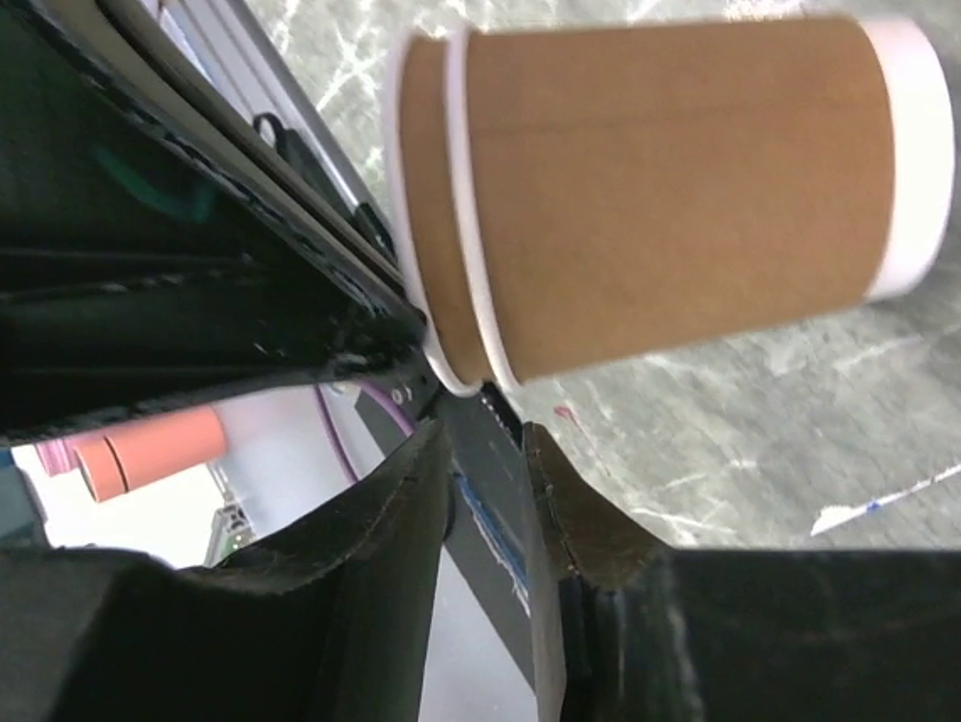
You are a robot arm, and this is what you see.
> Roughly how long would you say the cardboard cup carrier seen at (614, 194) is in mm?
I'd say 107mm.
> How wide is the cardboard cup carrier seen at (614, 194) where the fingers would close on it in mm?
Something like 64mm.
> How far is the cardboard cup carrier seen at (614, 194) from where the picture was taken in mm?
It's about 123mm away.
